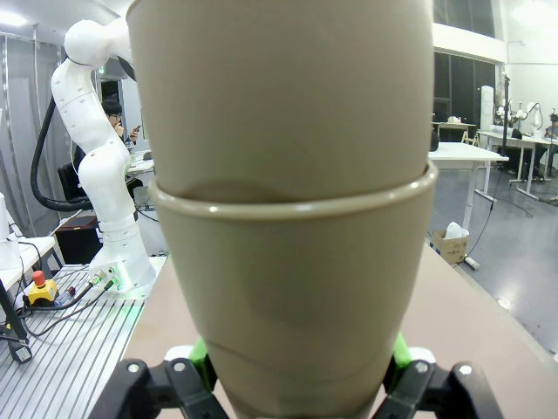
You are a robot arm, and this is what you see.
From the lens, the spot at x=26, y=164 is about 2.93 metres away.
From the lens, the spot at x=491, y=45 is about 4.64 metres away.
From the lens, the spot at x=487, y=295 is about 1.73 metres away.
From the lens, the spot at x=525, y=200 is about 3.34 metres away.
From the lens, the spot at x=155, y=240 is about 2.48 metres away.
